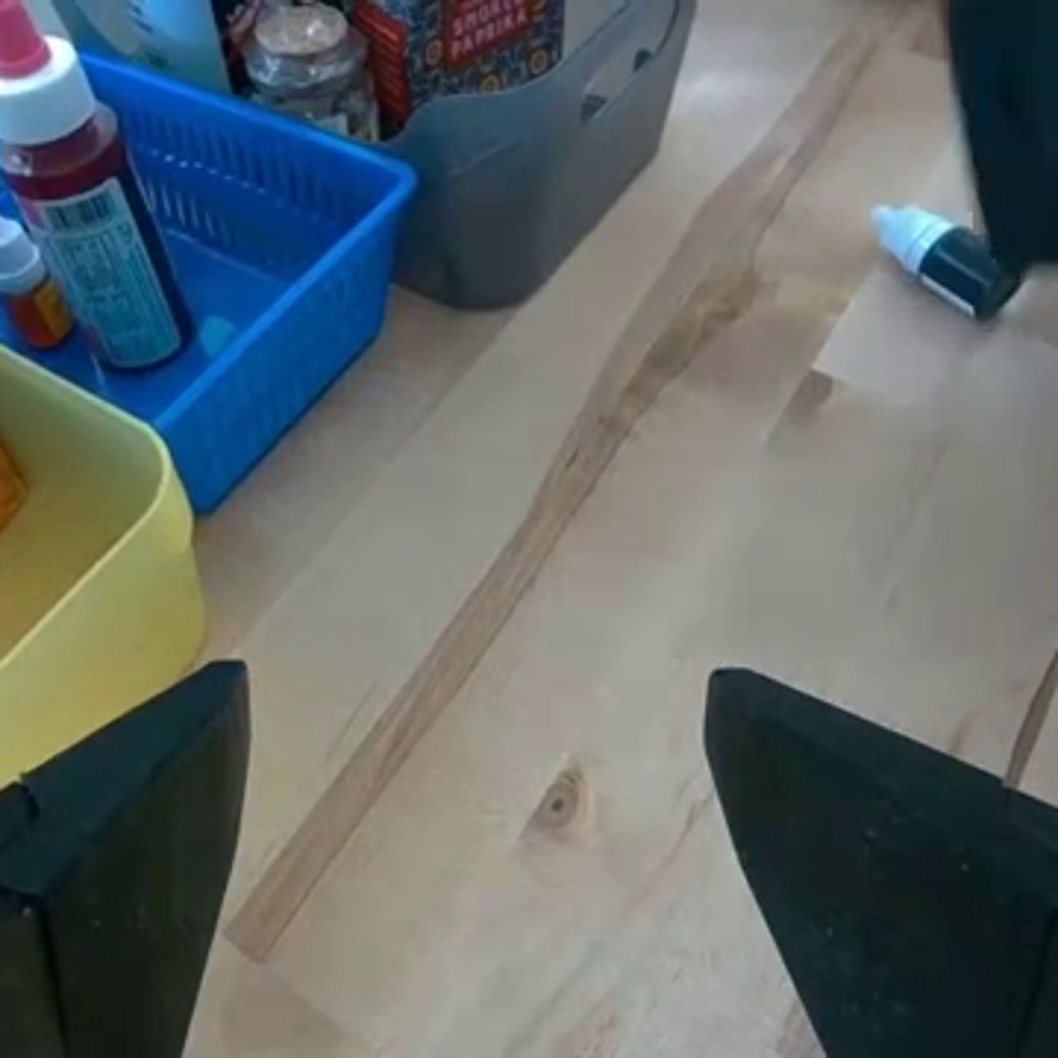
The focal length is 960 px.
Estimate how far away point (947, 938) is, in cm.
6.7
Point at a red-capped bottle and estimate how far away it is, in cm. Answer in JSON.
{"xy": [63, 160], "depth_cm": 24.7}
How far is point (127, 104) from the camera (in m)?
0.311
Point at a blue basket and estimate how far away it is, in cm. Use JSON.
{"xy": [277, 201], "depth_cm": 29.8}
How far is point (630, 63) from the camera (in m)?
0.282
